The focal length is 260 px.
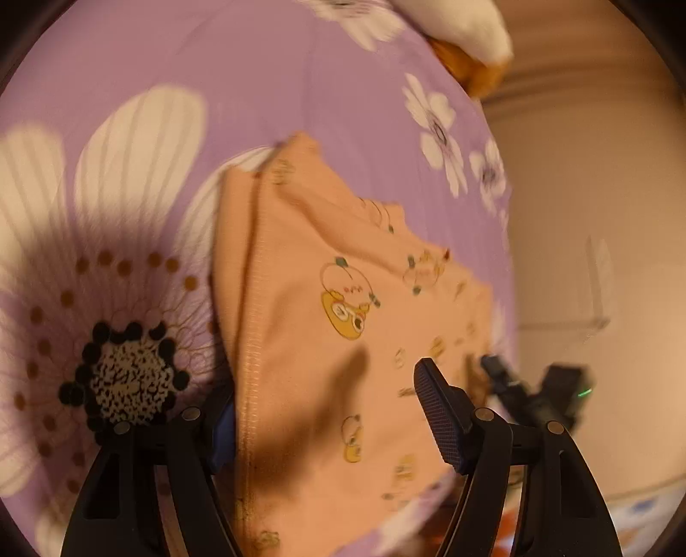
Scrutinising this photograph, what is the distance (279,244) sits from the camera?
11.3 cm

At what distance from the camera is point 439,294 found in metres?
0.232

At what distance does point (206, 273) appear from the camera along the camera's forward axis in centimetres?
9.7

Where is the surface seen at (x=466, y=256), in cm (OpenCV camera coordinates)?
(17.8, -5.7, 35.5)

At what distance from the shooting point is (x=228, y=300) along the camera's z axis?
96 mm

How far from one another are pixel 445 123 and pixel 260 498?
0.595 m

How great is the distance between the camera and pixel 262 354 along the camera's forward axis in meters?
0.099

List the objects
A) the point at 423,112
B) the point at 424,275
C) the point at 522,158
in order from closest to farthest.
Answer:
the point at 424,275 < the point at 423,112 < the point at 522,158

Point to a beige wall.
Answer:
(600,214)

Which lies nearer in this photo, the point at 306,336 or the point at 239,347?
the point at 239,347

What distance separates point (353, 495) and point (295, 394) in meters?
0.090

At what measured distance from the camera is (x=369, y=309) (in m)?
0.156

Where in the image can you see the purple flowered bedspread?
(214, 64)

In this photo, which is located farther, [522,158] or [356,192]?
[522,158]

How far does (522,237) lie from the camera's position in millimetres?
1027

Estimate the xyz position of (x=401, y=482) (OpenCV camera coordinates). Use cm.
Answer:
(4.8, 15.7, 17.7)

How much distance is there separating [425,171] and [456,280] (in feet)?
0.464

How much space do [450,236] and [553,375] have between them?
24.3 centimetres

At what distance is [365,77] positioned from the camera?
0.221 m
